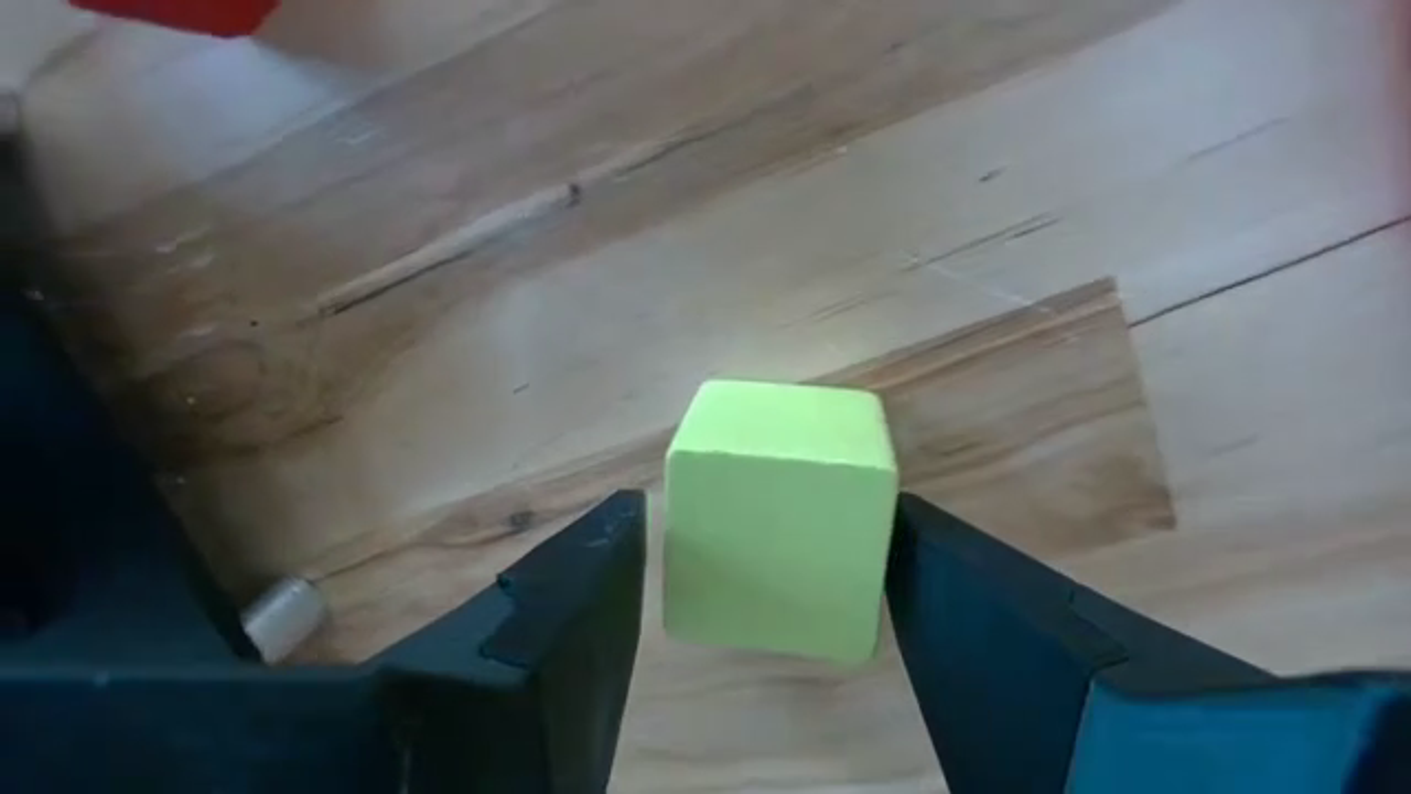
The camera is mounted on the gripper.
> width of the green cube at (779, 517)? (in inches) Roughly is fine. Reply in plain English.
Best guess: 1 inch.
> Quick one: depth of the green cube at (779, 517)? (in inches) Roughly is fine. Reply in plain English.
I'd say 4 inches.
